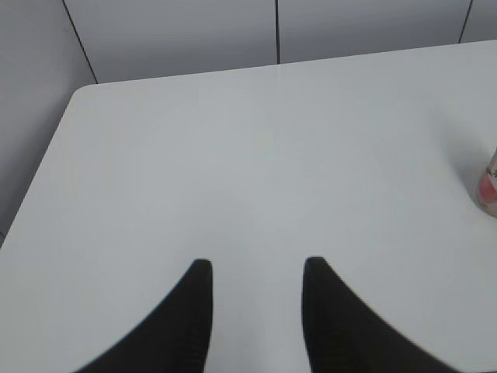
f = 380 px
Q: Is the gripper going to be short of the bottle even after moving 70 cm in the direction it points? (Y/N)
A: N
Q: Need the left-right offset of the bottle wrt the fingertips.
A: right 26.7 cm
